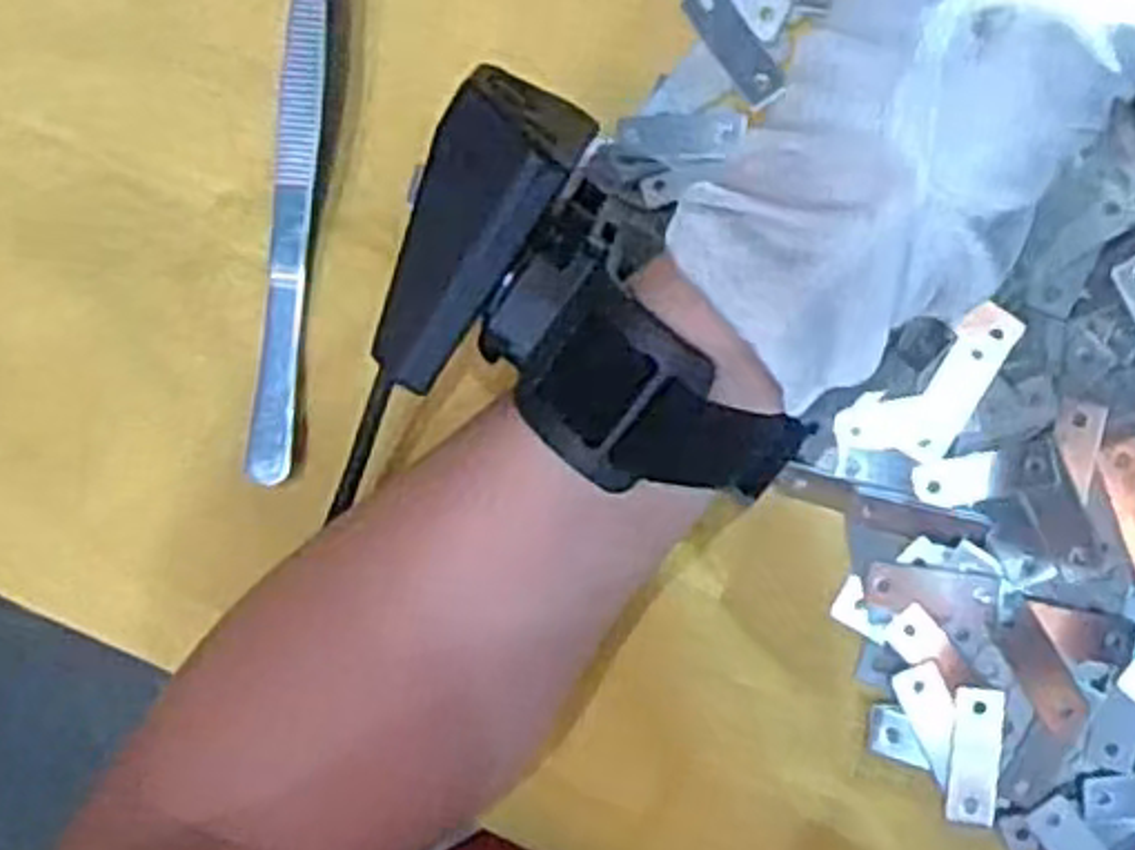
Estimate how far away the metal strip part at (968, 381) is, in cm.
31.8
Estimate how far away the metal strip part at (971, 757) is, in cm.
31.7
